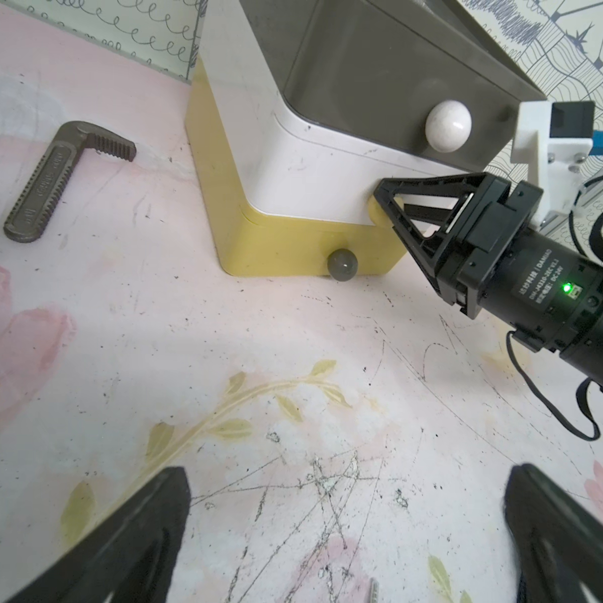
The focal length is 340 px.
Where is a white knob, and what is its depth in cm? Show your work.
Pixel: (449, 118)
Endpoints: (425, 126), (471, 126)
Size in the image = 471 − 425 = 46 px
True size ≈ 2.8 cm
Distance from the camera = focal length × true size / size in the image = 340 × 2.8 / 46 = 20.7 cm
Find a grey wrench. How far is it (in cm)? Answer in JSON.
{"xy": [78, 134], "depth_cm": 27.3}
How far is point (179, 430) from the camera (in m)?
0.21
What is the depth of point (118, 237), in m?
0.26
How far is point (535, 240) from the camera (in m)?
0.20
